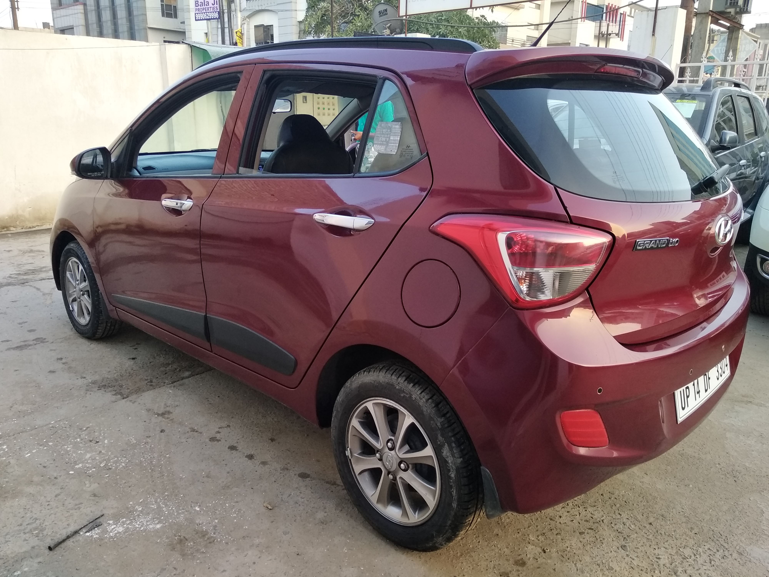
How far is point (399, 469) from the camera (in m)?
1.68
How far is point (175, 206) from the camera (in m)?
2.35
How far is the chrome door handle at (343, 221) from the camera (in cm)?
167.7
